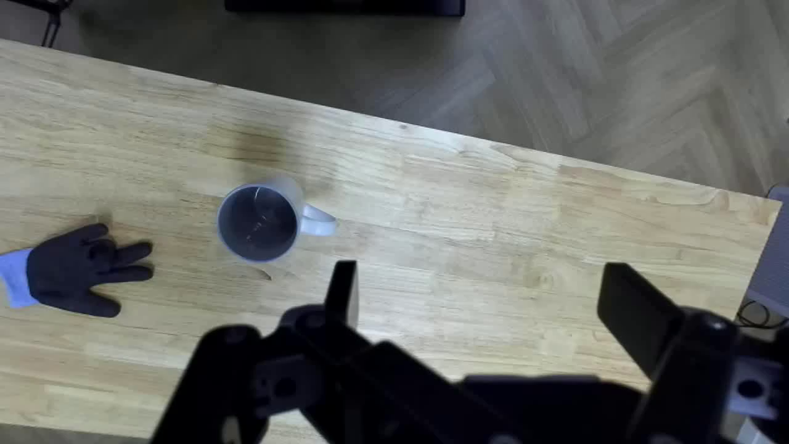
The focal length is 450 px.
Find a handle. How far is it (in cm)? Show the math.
Pixel: (318, 222)
Endpoints: (302, 218), (336, 223)
Span in the image = sqrt((336 - 302)^2 + (223 - 218)^2) = 34 px
Real span: about 3.7 cm
Depth = focal length * real span / span in the image = 450 * 3.7 / 34 = 49.0 cm
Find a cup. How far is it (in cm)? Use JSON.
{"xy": [264, 214], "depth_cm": 57.9}
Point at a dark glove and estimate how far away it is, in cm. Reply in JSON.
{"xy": [75, 263], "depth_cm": 56.6}
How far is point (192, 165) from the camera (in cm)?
56.6
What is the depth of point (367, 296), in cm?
63.1
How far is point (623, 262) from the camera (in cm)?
64.9
